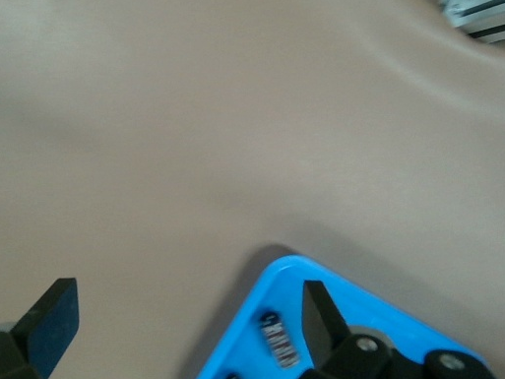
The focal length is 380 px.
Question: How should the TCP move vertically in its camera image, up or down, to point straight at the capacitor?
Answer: Move the hand down.

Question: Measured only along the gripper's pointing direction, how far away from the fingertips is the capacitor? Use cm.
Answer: About 26.4 centimeters.

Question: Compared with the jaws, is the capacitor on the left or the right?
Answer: Looks like right.

